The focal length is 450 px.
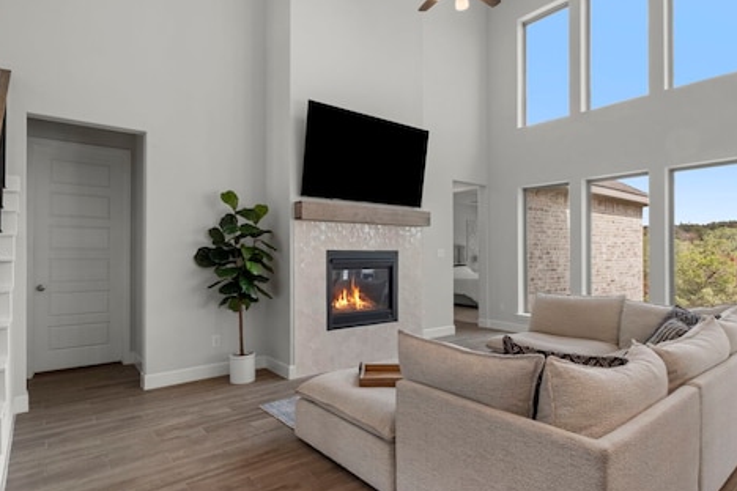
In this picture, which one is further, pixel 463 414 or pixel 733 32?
pixel 733 32

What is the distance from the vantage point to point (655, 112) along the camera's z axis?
16.9ft

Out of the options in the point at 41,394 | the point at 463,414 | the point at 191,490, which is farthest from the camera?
the point at 41,394

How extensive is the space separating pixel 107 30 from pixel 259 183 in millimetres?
1855

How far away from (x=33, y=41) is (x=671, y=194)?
21.4ft

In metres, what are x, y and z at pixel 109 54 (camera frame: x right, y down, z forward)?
(-2.28, -1.69, 4.06)

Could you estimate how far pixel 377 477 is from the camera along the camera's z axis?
232 centimetres

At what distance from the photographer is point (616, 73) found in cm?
566

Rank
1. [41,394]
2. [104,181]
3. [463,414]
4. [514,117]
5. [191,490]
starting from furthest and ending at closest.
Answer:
[514,117] > [104,181] > [41,394] > [191,490] > [463,414]

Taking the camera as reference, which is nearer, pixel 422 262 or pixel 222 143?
pixel 222 143

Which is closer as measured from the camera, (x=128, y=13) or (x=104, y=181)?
(x=128, y=13)

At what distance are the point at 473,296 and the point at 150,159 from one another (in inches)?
262

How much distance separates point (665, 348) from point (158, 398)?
3.78m

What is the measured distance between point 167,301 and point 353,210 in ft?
6.56

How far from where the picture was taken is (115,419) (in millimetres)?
3449

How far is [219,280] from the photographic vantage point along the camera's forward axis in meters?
4.40

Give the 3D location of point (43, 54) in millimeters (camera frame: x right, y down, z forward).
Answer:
(-2650, -1565, 3773)

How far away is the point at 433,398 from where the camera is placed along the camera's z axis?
6.46ft

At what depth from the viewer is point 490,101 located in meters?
7.10

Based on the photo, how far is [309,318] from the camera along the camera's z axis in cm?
452

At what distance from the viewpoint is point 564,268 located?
246 inches

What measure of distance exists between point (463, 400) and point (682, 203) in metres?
4.71

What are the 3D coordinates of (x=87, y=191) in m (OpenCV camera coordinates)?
(-3.01, -0.58, 4.94)
